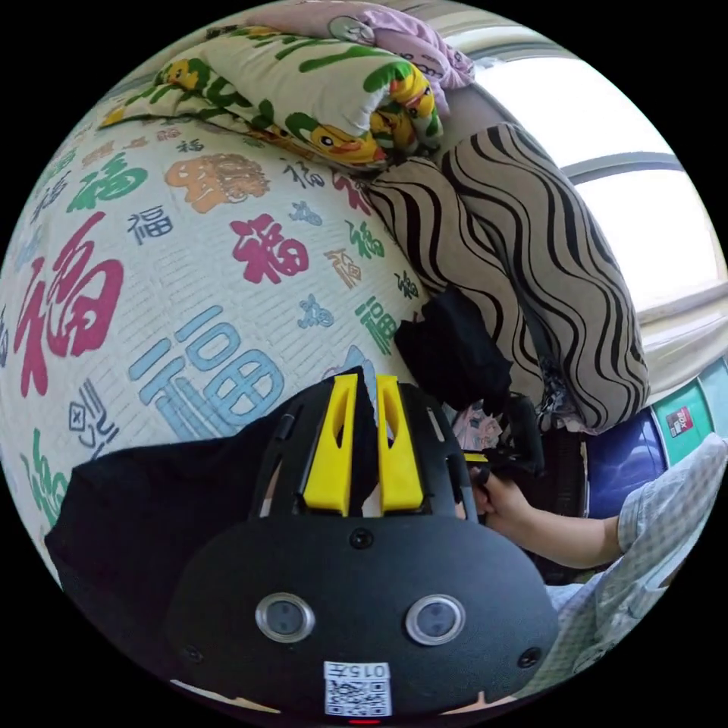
The camera sees the point at [273, 388] at a depth of 251 millimeters.
The point at [185, 459] lies at roughly 157 millimeters from the camera.
The distance separating the point at [185, 459] and the point at [349, 238] is roughly 480 millimeters.
